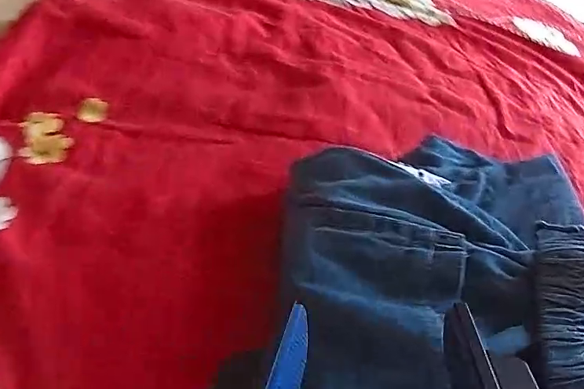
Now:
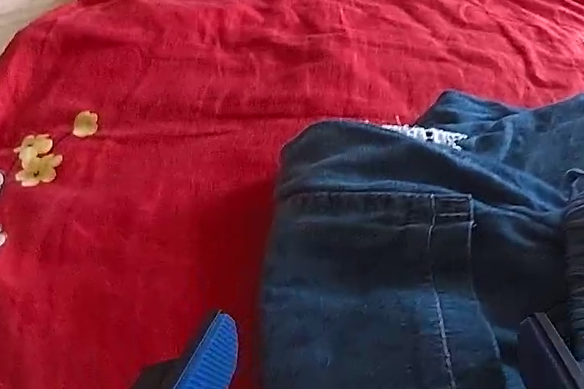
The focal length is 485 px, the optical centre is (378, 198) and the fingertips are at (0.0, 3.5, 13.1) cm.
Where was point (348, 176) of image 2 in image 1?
[362, 198]
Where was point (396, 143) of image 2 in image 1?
[400, 177]
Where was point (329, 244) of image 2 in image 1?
[345, 255]
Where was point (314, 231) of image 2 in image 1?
[332, 242]
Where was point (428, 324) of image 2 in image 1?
[429, 334]
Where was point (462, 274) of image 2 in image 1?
[453, 294]
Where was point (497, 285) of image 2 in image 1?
[480, 305]
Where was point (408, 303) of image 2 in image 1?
[412, 314]
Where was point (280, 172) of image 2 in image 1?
[291, 186]
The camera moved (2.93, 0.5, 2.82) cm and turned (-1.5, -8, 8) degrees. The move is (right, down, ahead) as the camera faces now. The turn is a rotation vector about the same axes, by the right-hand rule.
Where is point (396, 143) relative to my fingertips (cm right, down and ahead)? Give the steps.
Same point in image 1: (400, 177)
Lens distortion: small
Without the rotation = (400, 177) rotated by (1.5, 8, -8) degrees = (464, 156)
Parallax in x = 464 - 396 = 68 px
Pixels from centre = 464 - 378 = 86 px
Depth = (focal length · move right - pixels from centre · move ahead) / parallax = (485 · 2.93 - 86 · 2.82) / 68 = (1421.05 - 242.52) / 68 = 1178.53 / 68 = 17.3 cm
Right of the camera = (x - centre x) · depth / focal length = (396 - 378) · 17.3 / 485 = 0.6 cm
Down from the camera = (y - centre y) · depth / focal length = (143 - 198) · 17.3 / 485 = -2.0 cm
Offset = (right, down, depth) - fingertips = (0.6, -2.0, 17.3) - (0.0, 3.5, 13.1) = (0.6, -5.5, 4.2) cm
Between the fingers? no
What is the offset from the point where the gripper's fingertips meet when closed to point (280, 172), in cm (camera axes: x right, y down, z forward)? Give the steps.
Same point in image 1: (291, 186)
Lens distortion: small
Without the rotation = (291, 186) rotated by (1.5, 8, -8) degrees = (358, 181)
Parallax in x = 358 - 280 = 78 px
Pixels from centre = 358 - 378 = -20 px
Depth = (focal length · move right - pixels from centre · move ahead) / parallax = (485 · 2.93 - (-20) · 2.82) / 78 = (1421.05 - (-56.4)) / 78 = 1477.45 / 78 = 18.9 cm
Right of the camera = (x - centre x) · depth / focal length = (280 - 378) · 18.9 / 485 = -3.8 cm
Down from the camera = (y - centre y) · depth / focal length = (172 - 198) · 18.9 / 485 = -1.0 cm
Offset = (right, down, depth) - fingertips = (-3.8, -1.0, 18.9) - (0.0, 3.5, 13.1) = (-3.8, -4.5, 5.8) cm
Between the fingers? no
